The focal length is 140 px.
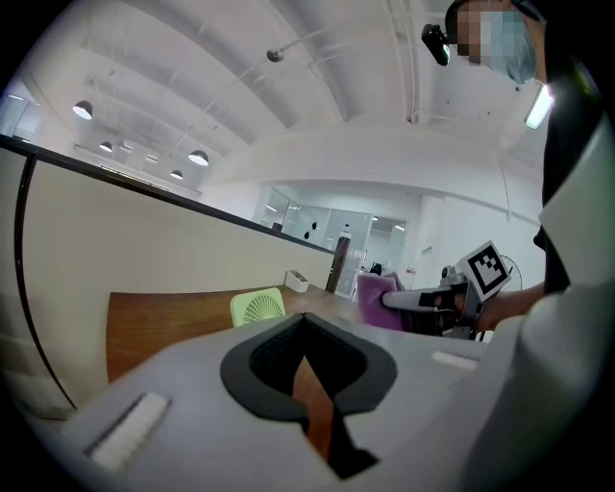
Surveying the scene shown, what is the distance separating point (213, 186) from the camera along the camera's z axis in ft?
15.668

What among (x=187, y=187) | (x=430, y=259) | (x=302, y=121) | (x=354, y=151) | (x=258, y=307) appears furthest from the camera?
(x=187, y=187)

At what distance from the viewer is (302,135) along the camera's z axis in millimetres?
3040

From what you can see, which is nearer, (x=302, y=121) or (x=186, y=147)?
(x=302, y=121)

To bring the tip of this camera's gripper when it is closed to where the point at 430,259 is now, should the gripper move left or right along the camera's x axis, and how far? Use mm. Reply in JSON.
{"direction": "right", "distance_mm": 1854}

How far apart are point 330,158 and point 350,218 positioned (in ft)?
6.675

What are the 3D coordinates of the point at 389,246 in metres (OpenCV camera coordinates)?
(2.477, 0.096, 3.853)

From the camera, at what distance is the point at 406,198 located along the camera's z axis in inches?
128.05

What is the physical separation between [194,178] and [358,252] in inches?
253.89

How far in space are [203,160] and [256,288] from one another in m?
3.959

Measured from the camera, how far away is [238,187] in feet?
13.055

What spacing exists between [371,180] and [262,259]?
2164 mm

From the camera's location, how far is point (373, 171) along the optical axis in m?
2.060

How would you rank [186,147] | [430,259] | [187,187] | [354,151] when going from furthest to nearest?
[187,187], [186,147], [354,151], [430,259]

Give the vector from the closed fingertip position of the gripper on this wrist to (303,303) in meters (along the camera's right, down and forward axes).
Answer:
(-0.014, 0.220, 0.518)

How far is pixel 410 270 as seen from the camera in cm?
242.5

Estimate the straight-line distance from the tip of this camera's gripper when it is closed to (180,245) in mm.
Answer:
437

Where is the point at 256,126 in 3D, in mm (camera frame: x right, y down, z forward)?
(-1334, -3238, 3254)

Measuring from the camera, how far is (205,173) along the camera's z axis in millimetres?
4779

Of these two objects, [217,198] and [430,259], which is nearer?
[430,259]

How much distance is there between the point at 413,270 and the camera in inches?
94.23

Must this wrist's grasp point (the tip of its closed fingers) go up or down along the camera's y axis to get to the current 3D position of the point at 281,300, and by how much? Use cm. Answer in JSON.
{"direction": "down", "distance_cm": 7.4}

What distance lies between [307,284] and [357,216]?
371.2 centimetres

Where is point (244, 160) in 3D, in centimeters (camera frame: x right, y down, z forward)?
(-185.5, -255.8, 395.8)

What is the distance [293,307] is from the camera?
0.551 metres

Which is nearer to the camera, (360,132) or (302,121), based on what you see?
(360,132)

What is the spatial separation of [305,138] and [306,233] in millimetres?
2748
